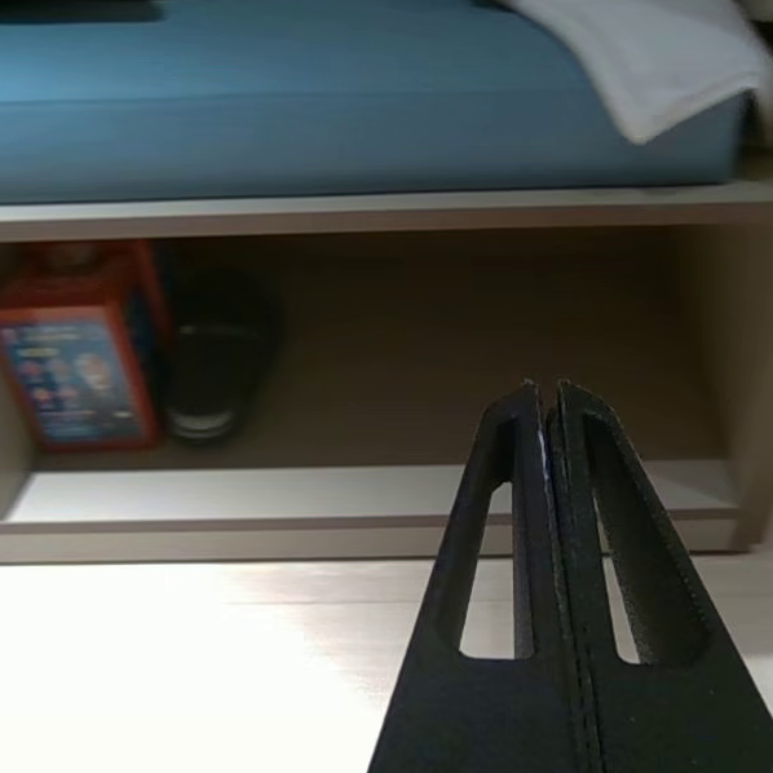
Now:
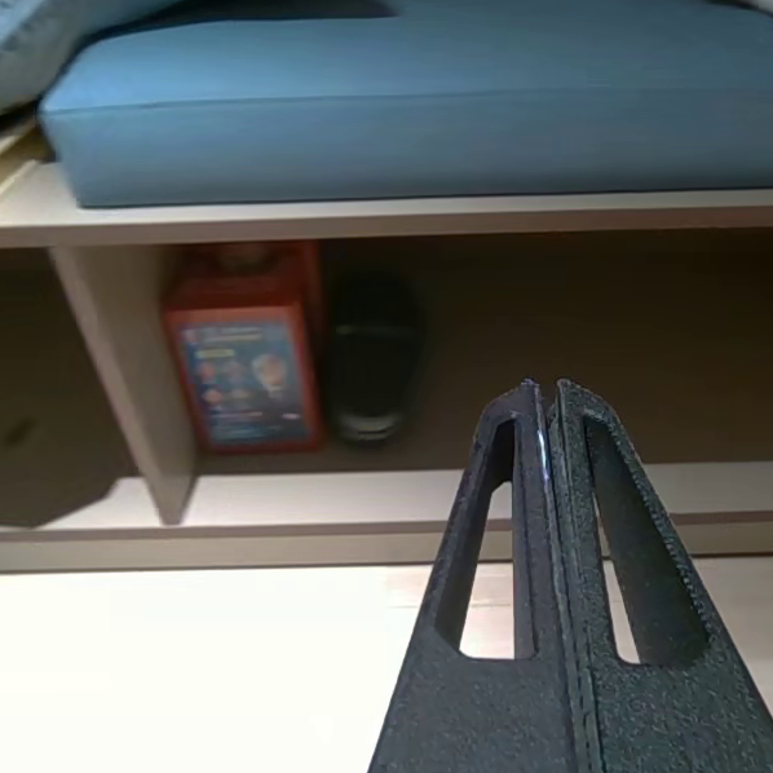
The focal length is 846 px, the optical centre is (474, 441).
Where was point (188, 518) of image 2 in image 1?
[17, 514]
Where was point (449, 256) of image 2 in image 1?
[320, 258]
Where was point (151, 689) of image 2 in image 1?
out of view
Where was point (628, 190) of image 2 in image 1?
[384, 192]
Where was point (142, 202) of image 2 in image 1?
out of view
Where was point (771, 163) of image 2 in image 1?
[520, 165]
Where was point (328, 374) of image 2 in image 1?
[164, 373]
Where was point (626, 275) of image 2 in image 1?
[492, 277]
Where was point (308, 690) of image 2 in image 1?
[119, 685]
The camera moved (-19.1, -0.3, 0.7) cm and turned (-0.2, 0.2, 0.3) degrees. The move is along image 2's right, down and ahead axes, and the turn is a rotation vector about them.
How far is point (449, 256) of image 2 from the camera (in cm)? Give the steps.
Same point in image 1: (320, 258)
Lens distortion: small
Corrected for the turn = (320, 258) rotated by (0.2, -0.2, -0.3) degrees = (316, 256)
Parallax in x = 316 − 449 = -133 px
Pixels from centre = 316 − 474 = -158 px
Depth = (focal length × move right − pixels from centre × move ahead) ÷ parallax = (846 × (-19.1) − (-158) × 0.7) ÷ (-133) = (-16158.6 − (-110.6)) ÷ (-133) = -16048 ÷ (-133) = 120.7 cm
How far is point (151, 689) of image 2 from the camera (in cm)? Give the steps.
Same point in image 1: out of view, so can't triangulate
Estimated depth ≈ 83.0 cm
